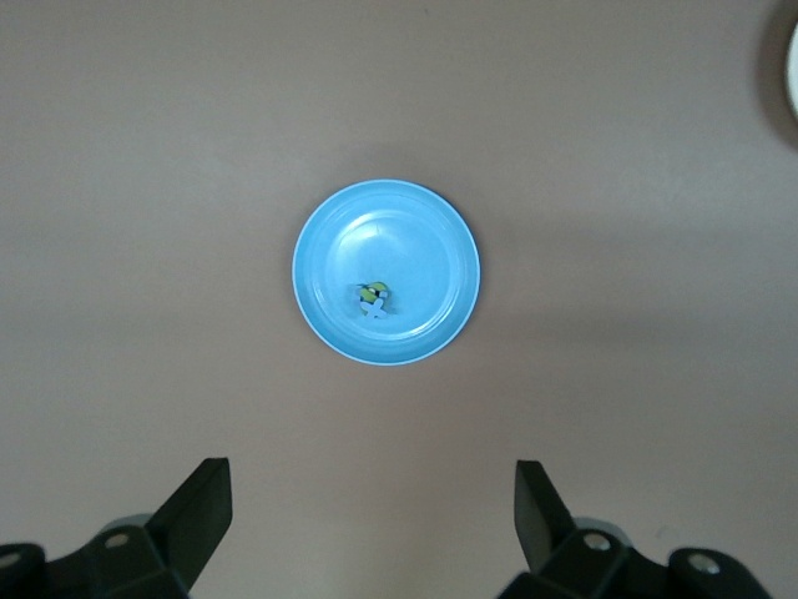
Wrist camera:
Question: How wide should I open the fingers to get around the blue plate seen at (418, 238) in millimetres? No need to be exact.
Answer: About 201 mm.

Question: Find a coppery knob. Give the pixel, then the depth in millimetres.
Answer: I don't see any coppery knob in this image.

